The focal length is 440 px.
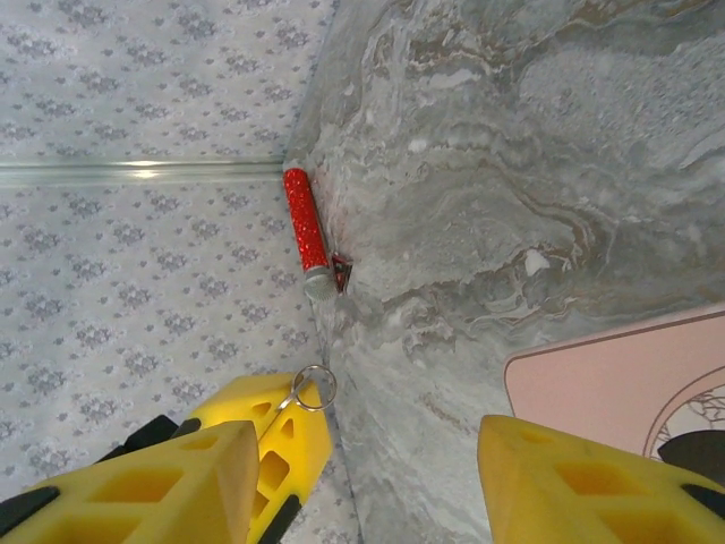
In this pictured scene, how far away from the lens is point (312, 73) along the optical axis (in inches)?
27.84

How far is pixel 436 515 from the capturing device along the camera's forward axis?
47.7 centimetres

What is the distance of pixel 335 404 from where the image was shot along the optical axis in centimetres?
74.1

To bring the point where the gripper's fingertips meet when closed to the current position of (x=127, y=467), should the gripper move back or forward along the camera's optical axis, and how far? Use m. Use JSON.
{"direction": "back", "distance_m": 0.022}

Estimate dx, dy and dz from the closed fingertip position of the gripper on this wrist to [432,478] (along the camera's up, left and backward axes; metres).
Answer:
(-0.187, -0.072, -0.382)

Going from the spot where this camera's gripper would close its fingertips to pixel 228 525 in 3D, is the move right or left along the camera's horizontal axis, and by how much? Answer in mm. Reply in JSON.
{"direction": "left", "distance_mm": 25}

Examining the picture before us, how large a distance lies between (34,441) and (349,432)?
0.460 meters

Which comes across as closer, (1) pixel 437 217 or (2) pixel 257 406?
(2) pixel 257 406

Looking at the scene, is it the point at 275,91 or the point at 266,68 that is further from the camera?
the point at 275,91

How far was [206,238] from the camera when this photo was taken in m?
0.830

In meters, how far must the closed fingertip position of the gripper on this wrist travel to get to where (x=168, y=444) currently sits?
0.039

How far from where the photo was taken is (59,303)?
70.9cm

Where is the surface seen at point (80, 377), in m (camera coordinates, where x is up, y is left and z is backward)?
(-0.164, 0.441, -0.683)

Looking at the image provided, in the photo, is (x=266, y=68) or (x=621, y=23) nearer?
(x=621, y=23)

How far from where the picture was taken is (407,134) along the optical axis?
1.459 feet

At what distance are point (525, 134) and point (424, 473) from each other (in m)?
0.371

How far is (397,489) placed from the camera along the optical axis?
0.560 m

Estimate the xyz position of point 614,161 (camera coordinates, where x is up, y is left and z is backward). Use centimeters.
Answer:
(6.3, -14.1, -24.8)

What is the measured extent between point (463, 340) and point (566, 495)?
34.1 cm

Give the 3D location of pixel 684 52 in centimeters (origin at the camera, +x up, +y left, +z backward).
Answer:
(10.5, -15.4, -21.0)

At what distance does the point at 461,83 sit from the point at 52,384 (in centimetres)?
71.3

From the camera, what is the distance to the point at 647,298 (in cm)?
24.0

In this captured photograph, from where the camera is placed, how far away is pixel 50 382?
2.191ft

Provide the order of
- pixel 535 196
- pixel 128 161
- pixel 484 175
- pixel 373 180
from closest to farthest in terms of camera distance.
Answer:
pixel 535 196, pixel 484 175, pixel 373 180, pixel 128 161

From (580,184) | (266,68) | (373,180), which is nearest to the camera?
(580,184)

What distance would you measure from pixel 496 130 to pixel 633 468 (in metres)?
0.301

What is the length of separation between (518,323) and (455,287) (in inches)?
3.11
